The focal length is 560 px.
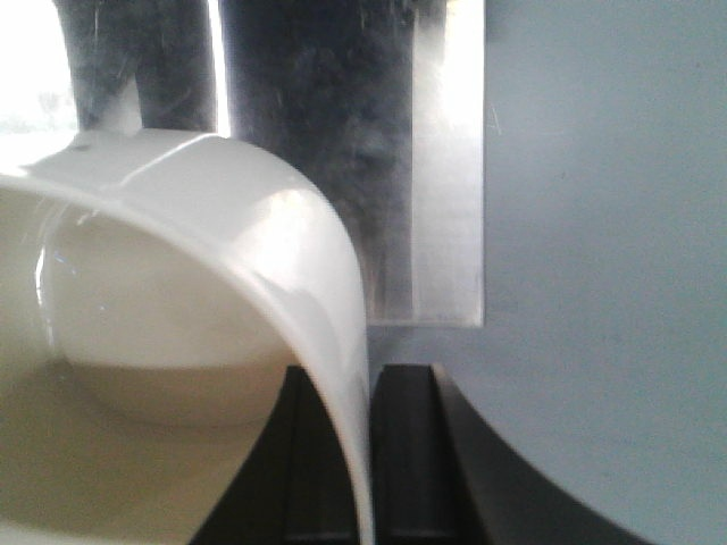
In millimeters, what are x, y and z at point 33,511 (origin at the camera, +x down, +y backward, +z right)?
(63, -138, -80)

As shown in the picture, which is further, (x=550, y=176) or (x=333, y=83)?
(x=550, y=176)

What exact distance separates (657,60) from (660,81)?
0.118 feet

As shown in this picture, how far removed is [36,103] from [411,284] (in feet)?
0.704

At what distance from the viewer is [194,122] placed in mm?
297

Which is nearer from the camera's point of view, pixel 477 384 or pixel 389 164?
pixel 389 164

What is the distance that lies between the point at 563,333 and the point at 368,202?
924 mm

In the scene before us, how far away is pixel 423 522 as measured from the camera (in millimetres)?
78

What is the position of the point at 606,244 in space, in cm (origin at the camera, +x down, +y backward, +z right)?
(-1.7, -106.1, 45.6)

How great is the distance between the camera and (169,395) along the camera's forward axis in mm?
173

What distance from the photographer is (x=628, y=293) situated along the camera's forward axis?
1069mm

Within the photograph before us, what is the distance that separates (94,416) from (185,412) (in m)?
0.027

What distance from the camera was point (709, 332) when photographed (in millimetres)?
1064

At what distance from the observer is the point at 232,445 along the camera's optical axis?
0.557 ft

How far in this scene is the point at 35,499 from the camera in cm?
14.1

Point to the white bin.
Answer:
[170, 260]

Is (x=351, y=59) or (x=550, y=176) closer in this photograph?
(x=351, y=59)

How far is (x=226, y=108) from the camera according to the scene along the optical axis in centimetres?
29.7
